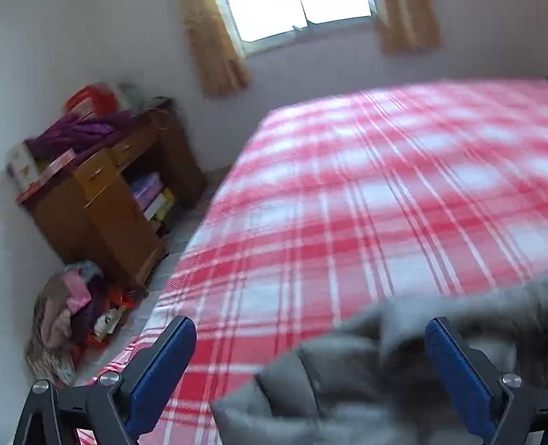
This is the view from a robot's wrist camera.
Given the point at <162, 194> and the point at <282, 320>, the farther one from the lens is the point at <162, 194>.
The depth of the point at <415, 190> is 0.39m.
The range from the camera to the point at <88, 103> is 1.47m.
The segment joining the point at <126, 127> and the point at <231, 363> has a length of 1.58m.
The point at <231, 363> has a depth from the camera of 0.25m.
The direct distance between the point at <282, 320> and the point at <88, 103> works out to 1.95m.
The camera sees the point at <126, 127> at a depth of 1.42m.
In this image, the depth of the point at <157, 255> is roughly 1.56m.
